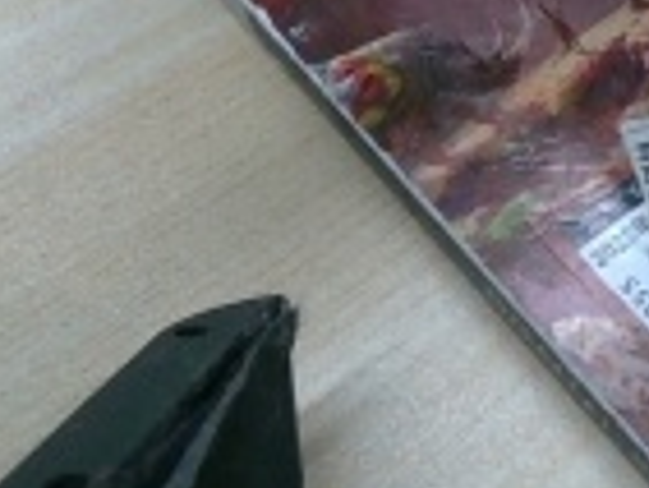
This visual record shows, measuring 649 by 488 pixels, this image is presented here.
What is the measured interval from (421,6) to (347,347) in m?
0.044

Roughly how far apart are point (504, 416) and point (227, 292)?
35 mm

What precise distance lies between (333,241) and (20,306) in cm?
3.5

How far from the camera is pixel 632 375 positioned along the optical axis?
9.9cm

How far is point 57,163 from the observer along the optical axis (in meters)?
0.132

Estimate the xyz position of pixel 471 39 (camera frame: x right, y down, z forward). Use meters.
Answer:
(0.018, -0.025, 0.124)

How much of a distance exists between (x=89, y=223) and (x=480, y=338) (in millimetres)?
48

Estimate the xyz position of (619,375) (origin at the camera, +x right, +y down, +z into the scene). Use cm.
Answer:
(3.0, 1.4, 10.0)

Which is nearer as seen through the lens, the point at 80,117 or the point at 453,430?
the point at 453,430

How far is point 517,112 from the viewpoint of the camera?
0.385 feet

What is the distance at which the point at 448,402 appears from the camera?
0.108m

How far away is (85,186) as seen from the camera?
130 mm

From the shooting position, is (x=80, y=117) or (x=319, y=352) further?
(x=80, y=117)

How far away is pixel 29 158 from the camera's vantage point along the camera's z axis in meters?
0.133

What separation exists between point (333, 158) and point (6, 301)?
4.0 cm

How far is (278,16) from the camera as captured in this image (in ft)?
0.427

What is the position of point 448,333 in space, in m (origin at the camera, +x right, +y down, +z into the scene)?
(0.014, 0.010, 0.112)

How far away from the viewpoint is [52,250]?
12.6 centimetres

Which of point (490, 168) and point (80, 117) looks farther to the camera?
point (80, 117)

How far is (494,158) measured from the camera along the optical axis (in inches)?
4.51
